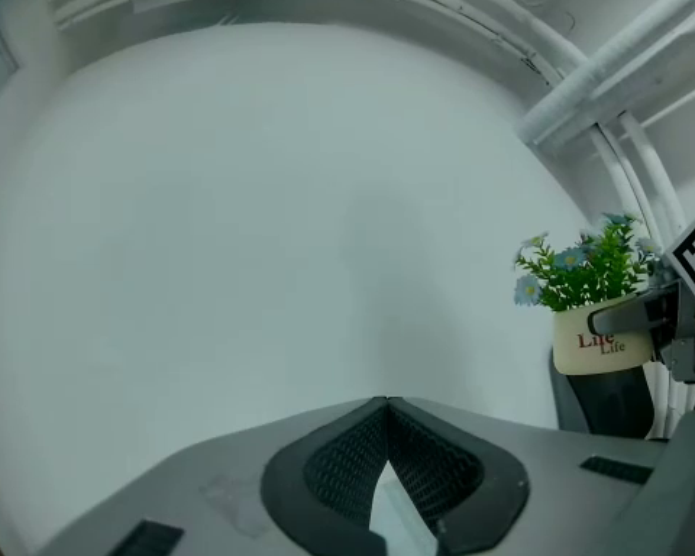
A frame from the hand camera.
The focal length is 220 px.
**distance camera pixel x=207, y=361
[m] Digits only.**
0.371

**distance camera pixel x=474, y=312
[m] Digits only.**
0.493

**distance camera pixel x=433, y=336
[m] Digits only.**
0.459

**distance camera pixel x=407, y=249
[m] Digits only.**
0.501

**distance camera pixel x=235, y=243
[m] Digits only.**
0.436

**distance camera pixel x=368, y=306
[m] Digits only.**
0.452

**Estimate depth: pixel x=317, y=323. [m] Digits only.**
0.425

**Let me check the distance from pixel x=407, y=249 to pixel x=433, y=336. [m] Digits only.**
0.213

